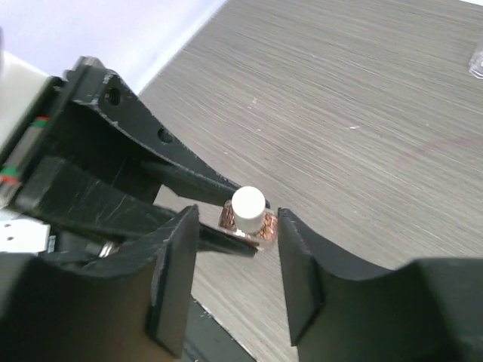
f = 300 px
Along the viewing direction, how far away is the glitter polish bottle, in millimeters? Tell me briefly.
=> 138 millimetres.
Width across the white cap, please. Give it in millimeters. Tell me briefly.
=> Just about 14 millimetres.
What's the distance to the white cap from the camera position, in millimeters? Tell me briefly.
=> Approximately 138 millimetres.
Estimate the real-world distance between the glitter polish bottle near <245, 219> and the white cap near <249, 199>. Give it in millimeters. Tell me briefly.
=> Roughly 9 millimetres in a straight line.
